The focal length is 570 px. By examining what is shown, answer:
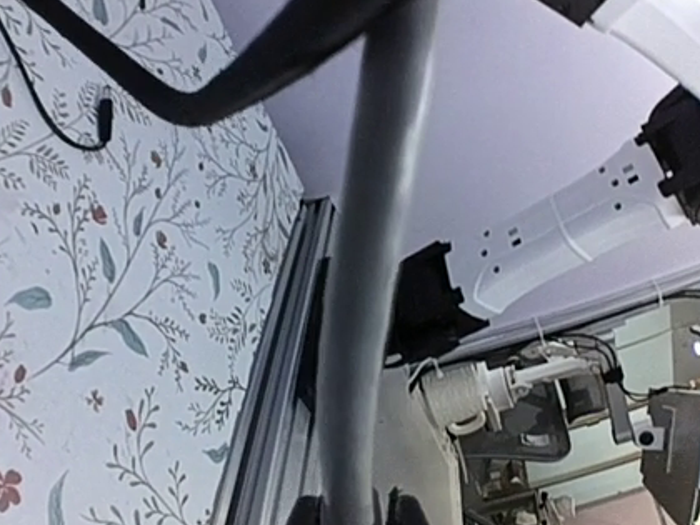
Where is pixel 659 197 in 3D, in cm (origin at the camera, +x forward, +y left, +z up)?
(36.5, -22.2, 4.4)

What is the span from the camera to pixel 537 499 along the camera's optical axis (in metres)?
3.303

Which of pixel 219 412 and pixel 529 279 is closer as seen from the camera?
pixel 219 412

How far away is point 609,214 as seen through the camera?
39.1 cm

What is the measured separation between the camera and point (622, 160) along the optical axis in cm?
38.5

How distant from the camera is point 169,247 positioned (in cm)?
34.2

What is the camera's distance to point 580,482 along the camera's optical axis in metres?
3.498

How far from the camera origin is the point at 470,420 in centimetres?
93.1

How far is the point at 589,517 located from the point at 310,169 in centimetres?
354.3

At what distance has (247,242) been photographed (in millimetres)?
451

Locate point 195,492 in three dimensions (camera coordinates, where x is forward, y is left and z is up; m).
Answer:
(0.288, 0.084, -0.127)

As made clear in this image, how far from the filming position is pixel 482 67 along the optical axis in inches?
23.74

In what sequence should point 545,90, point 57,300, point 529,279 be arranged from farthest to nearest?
point 545,90 → point 529,279 → point 57,300

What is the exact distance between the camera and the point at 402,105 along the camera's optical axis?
0.054 meters

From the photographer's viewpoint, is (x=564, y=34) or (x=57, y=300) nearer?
(x=57, y=300)

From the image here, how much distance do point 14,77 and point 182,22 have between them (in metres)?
0.234

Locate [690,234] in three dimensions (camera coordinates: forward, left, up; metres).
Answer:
(0.696, -0.476, 0.034)

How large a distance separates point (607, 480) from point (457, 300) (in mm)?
3714

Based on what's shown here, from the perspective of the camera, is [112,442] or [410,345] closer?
[112,442]

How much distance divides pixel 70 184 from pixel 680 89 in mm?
402

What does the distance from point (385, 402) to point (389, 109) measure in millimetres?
641

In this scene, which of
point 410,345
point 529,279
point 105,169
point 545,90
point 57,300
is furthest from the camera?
point 545,90

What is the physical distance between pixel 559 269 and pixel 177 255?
286 mm
